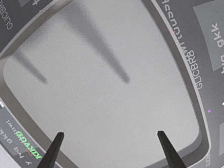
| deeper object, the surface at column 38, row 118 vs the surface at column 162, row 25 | the surface at column 38, row 118 |
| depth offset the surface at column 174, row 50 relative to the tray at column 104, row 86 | -27 mm |
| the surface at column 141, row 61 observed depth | 165 mm |
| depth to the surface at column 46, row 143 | 186 mm |
